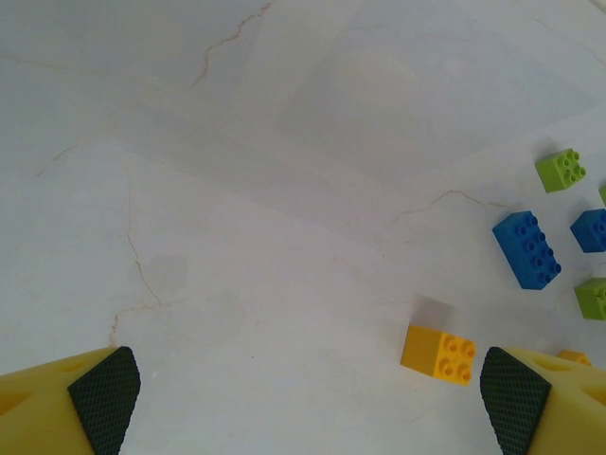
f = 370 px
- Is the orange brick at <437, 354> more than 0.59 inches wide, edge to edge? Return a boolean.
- True
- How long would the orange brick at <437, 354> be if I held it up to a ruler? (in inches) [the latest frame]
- Roughly 1.9 inches
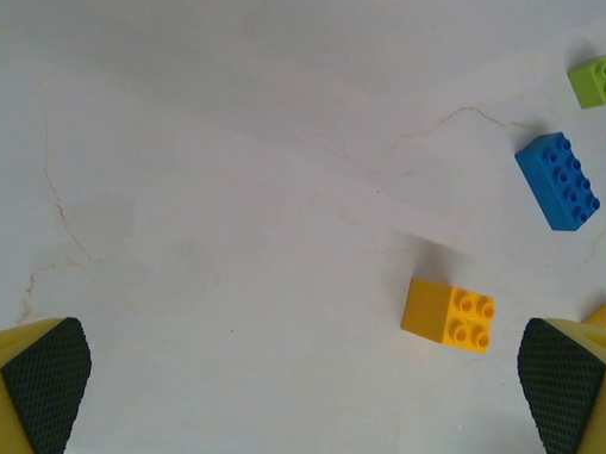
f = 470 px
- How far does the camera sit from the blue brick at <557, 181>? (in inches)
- Roughly 12.5 inches
